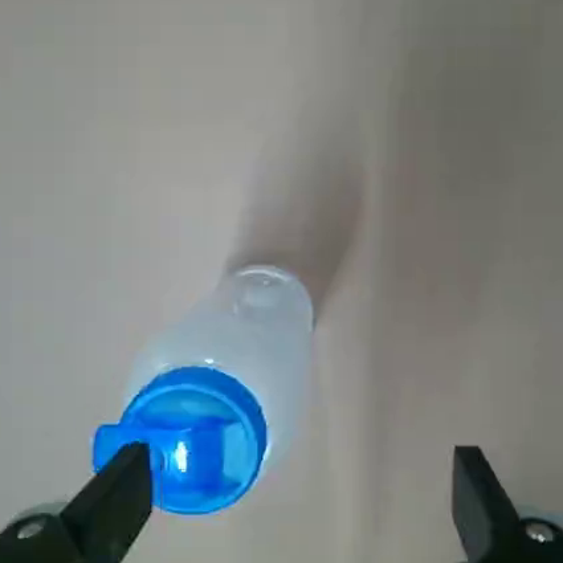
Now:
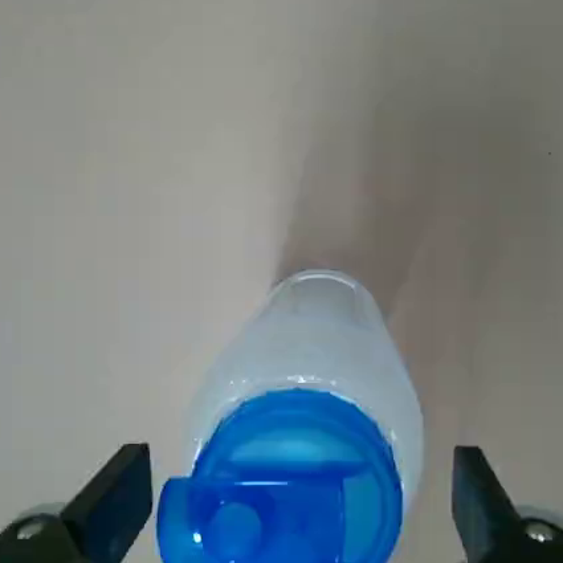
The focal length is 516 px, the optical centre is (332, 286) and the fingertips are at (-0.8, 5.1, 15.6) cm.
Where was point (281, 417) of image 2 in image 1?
[184, 385]
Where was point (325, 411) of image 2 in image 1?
[213, 382]
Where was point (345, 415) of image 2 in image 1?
[227, 385]
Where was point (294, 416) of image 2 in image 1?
[193, 384]
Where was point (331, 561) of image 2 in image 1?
[213, 480]
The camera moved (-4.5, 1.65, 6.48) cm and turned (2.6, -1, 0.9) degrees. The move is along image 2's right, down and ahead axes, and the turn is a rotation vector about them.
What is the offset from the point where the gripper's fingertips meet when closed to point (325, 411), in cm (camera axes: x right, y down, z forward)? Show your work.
In image 1: (213, 382)
Lens distortion: small
Corrected for the turn = (213, 382) rotated by (-2.6, 1, -0.9) degrees = (223, 408)
Disparity in x = 223 - 325 = -102 px
Pixels from centre = 223 - 332 = -109 px
Depth = (focal length · move right - pixels from centre · move ahead) / disparity = (516 · (-4.5) - (-109) · 6.48) / (-102) = (-2322 - (-706.32)) / (-102) = -1615.68 / (-102) = 15.8 cm
Right of the camera = (x - centre x) · depth / focal length = (325 - 332) · 15.8 / 516 = -0.2 cm
Down from the camera = (y - centre y) · depth / focal length = (411 - 286) · 15.8 / 516 = 3.8 cm
Offset = (right, down, depth) - fingertips = (-0.2, 3.8, 15.8) - (-0.8, 5.1, 15.6) = (0.6, -1.3, 0.2) cm
Between the fingers? maybe
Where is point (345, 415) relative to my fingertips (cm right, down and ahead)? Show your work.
In image 1: (227, 385)
Lens distortion: small
Corrected for the turn = (227, 385) rotated by (-2.6, 1, -0.9) degrees = (237, 411)
Disparity in x = 237 - 345 = -108 px
Pixels from centre = 237 - 332 = -95 px
Depth = (focal length · move right - pixels from centre · move ahead) / disparity = (516 · (-4.5) - (-95) · 6.48) / (-108) = (-2322 - (-615.6)) / (-108) = -1706.4 / (-108) = 15.8 cm
Right of the camera = (x - centre x) · depth / focal length = (345 - 332) · 15.8 / 516 = 0.4 cm
Down from the camera = (y - centre y) · depth / focal length = (415 - 286) · 15.8 / 516 = 4.0 cm
Offset = (right, down, depth) - fingertips = (0.4, 4.0, 15.8) - (-0.8, 5.1, 15.6) = (1.2, -1.1, 0.2) cm
Between the fingers? maybe
